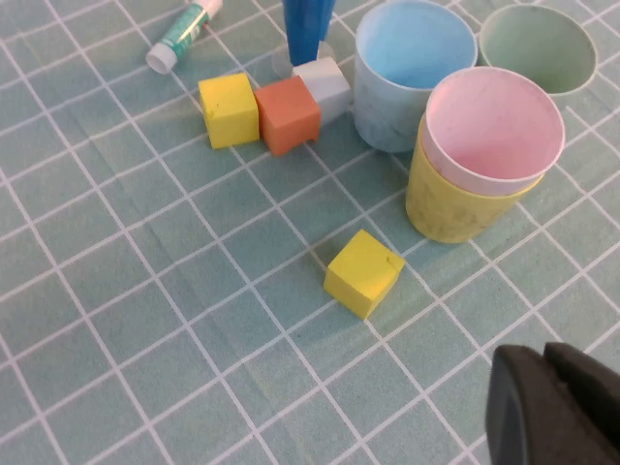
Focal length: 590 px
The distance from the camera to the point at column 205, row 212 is 41 cm.
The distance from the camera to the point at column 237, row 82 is 41 cm.
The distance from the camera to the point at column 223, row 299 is 38 cm.
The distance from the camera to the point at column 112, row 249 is 39 cm.
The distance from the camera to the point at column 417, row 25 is 41 cm.
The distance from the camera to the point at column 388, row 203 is 42 cm.
